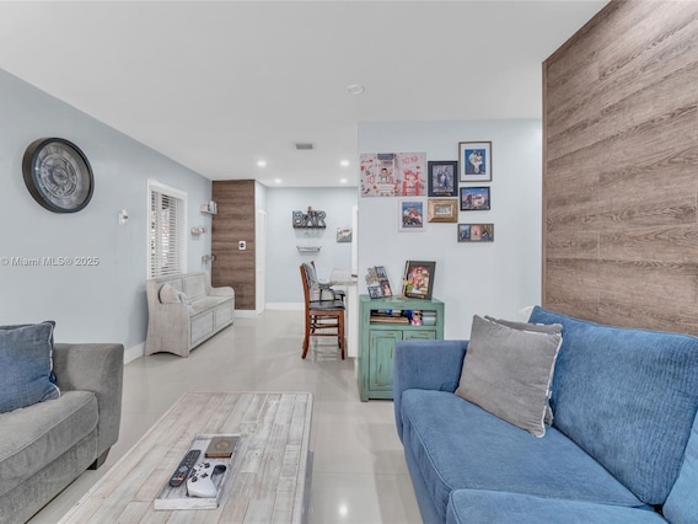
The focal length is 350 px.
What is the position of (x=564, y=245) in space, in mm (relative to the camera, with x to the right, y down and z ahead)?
(1321, -103, 2237)

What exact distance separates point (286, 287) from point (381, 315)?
441 centimetres

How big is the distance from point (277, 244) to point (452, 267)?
463 cm

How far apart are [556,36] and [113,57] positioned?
110 inches

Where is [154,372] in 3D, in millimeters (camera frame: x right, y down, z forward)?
(-2072, 1166, 3674)

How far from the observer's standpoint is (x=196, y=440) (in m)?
1.50

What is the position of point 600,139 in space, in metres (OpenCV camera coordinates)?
(1.32, -0.64, 1.92)

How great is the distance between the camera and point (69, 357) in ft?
6.52

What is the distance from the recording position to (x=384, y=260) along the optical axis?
11.4 ft

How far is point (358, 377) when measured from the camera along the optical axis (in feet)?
10.7

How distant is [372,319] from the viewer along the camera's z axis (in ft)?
10.3

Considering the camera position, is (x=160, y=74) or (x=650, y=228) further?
(x=160, y=74)

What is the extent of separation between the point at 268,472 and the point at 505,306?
284cm

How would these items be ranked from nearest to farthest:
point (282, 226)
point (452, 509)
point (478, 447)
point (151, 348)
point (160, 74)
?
point (452, 509) < point (478, 447) < point (160, 74) < point (151, 348) < point (282, 226)

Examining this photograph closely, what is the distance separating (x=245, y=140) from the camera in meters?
4.07

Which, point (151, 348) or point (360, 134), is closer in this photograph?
point (360, 134)

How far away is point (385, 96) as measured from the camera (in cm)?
292

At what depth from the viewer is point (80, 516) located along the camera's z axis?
3.47 feet

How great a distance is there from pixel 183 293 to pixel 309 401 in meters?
3.33

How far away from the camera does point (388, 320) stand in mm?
3125

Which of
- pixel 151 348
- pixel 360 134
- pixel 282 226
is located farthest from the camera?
pixel 282 226

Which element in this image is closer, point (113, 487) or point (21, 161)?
point (113, 487)

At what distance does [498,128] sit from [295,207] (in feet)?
15.2
